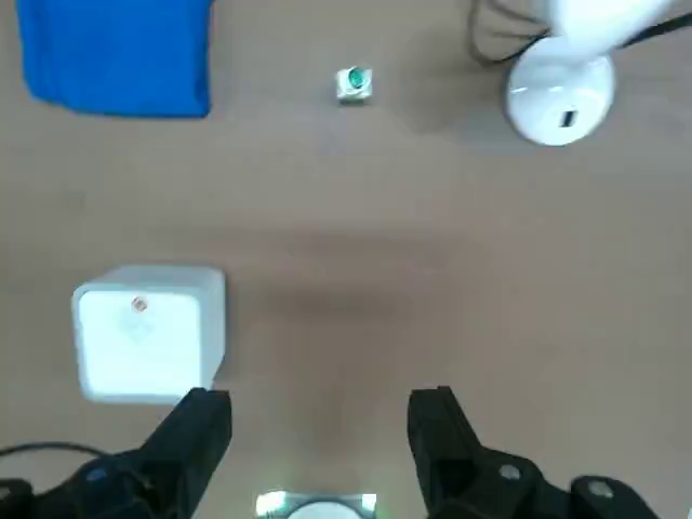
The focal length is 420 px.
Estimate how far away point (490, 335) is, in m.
0.635
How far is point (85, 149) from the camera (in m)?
0.537
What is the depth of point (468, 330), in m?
0.630
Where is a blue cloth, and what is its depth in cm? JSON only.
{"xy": [100, 56], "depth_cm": 49.0}
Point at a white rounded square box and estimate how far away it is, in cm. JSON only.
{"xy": [149, 321], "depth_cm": 47.9}
